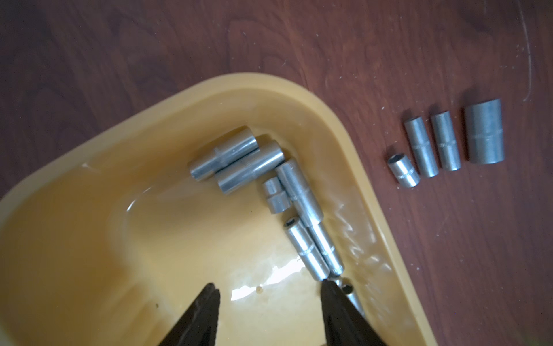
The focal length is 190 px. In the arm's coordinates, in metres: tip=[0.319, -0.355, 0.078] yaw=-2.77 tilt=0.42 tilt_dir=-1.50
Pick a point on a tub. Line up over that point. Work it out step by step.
Tub: at (253, 242)
Where the gripper would land: (264, 236)
Error right in the picture ≈ -0.008 m
Error up in the picture ≈ -0.004 m
Picture right, in the arm's axes = (cos(yaw), sin(yaw)) = (cos(-2.77), sin(-2.77)) = (-0.932, -0.363)
Picture up, in the arm's axes = (-sin(yaw), cos(yaw)) = (0.363, -0.932)
Move = error right * picture right + error up * picture up = -0.008 * (-0.932, -0.363) + (-0.004) * (0.363, -0.932) = (0.006, 0.007) m
New position = tip + move = (0.319, -0.355) + (0.006, 0.007) = (0.325, -0.348) m
Distance to move = sqrt(0.006^2 + 0.007^2) = 0.009 m
Lined up before moving (within 0.02 m)? 0.009 < 0.02, so yes
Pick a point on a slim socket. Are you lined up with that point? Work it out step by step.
Slim socket: at (306, 251)
Where the gripper would land: (264, 236)
Error right in the picture ≈ 0.033 m
Error up in the picture ≈ -0.010 m
Picture right, in the arm's axes = (cos(yaw), sin(yaw)) = (cos(-2.77), sin(-2.77)) = (-0.932, -0.363)
Picture up, in the arm's axes = (-sin(yaw), cos(yaw)) = (0.363, -0.932)
Move = error right * picture right + error up * picture up = 0.033 * (-0.932, -0.363) + (-0.010) * (0.363, -0.932) = (-0.034, -0.003) m
New position = tip + move = (0.319, -0.355) + (-0.034, -0.003) = (0.285, -0.358) m
Distance to move = sqrt((-0.034)^2 + (-0.003)^2) = 0.034 m
Lined up (within 0.02 m)? 0.034 >= 0.02, so no
